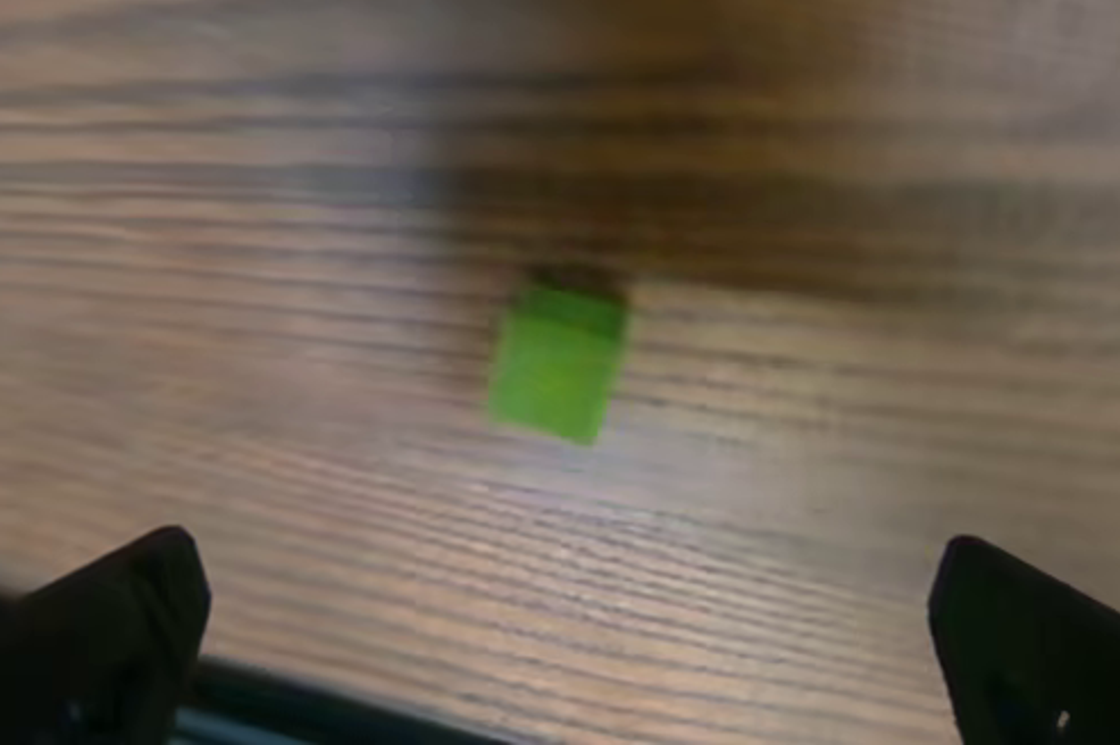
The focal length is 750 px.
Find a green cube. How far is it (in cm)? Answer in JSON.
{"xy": [557, 362], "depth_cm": 15.8}
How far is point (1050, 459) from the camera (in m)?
0.173
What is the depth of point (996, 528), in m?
0.181
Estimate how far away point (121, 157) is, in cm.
18.8
